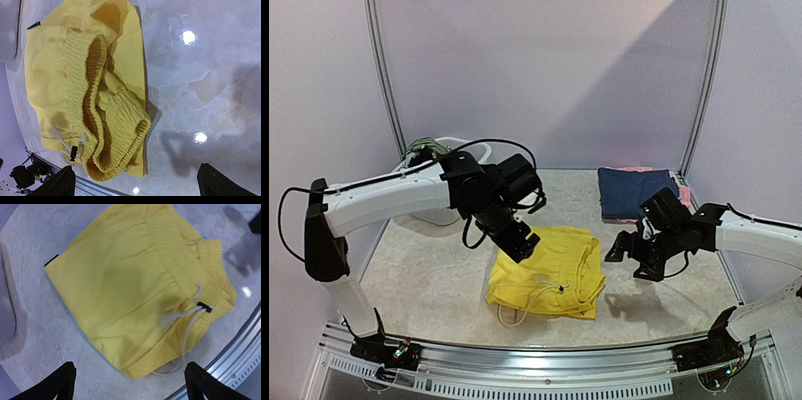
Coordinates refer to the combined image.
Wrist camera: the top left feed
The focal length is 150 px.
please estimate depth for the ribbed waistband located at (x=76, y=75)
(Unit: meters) 0.183 m
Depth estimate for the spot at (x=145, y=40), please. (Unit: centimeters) 17.0 cm
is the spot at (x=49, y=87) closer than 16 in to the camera Yes
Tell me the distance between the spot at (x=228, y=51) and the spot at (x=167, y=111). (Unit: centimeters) 9.8 cm
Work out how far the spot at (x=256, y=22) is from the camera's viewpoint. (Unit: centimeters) 10.0 cm
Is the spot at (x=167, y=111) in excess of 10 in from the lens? No
